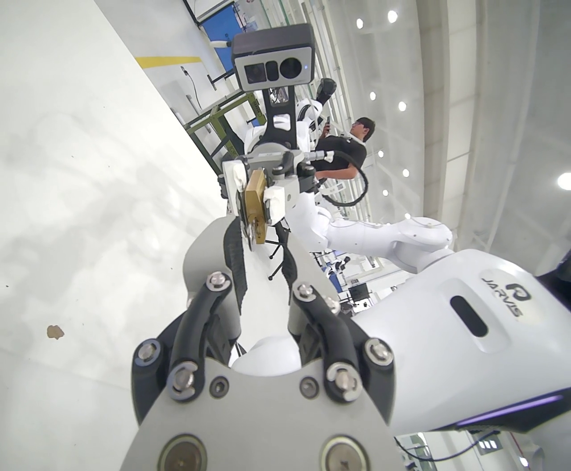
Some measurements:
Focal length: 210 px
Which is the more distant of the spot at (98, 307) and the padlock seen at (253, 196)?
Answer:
the spot at (98, 307)
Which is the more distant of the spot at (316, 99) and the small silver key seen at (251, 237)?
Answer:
the spot at (316, 99)
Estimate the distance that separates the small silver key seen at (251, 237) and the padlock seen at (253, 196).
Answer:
3.1 centimetres
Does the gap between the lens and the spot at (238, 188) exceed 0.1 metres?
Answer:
yes
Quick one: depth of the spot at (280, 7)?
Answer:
418.6 centimetres
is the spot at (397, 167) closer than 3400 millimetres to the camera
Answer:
no
